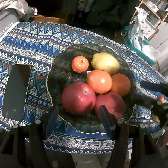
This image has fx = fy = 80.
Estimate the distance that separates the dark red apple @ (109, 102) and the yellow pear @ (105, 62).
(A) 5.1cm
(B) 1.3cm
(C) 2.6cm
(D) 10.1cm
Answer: D
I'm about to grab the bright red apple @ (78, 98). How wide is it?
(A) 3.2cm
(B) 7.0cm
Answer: B
